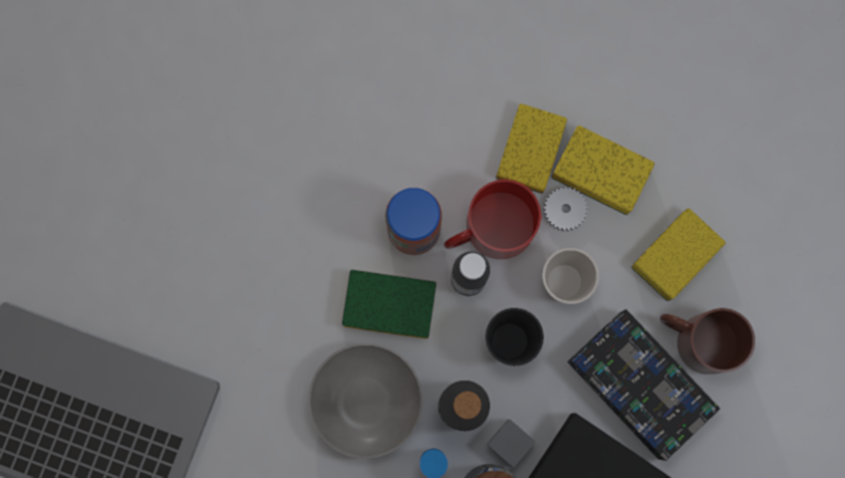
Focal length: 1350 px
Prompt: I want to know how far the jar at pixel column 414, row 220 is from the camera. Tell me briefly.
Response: Around 1.6 m.

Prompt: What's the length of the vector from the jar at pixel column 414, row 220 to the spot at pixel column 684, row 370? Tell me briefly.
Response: The distance is about 0.4 m.

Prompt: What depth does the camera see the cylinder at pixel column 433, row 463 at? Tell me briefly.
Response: Maybe 1.6 m.

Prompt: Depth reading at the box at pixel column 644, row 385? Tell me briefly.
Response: The box at pixel column 644, row 385 sits about 1.7 m away.

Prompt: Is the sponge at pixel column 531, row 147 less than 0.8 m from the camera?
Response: no

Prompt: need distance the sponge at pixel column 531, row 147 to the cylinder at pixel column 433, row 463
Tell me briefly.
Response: Straight line: 0.4 m.

